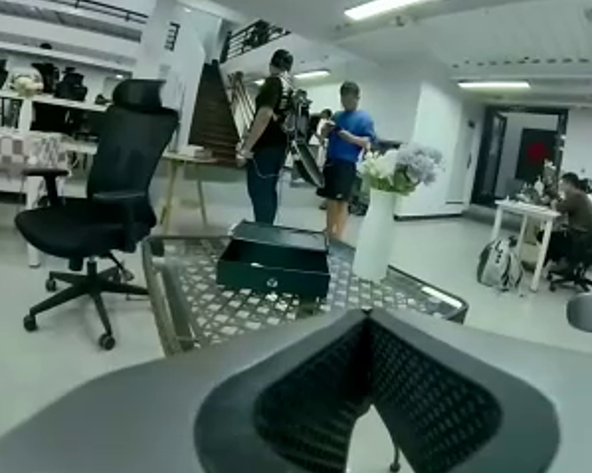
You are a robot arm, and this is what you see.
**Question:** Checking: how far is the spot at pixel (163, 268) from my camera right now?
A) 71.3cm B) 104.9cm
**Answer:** A)

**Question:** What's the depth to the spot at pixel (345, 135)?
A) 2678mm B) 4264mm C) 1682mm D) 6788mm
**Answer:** A)

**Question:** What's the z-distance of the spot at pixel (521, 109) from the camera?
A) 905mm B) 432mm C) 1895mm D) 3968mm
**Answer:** D)

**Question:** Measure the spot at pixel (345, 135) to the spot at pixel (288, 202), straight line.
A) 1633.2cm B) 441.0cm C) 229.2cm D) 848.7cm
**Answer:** C)

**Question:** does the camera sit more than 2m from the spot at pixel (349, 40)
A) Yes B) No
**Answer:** A)

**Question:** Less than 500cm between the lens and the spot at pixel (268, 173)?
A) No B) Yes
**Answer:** B)

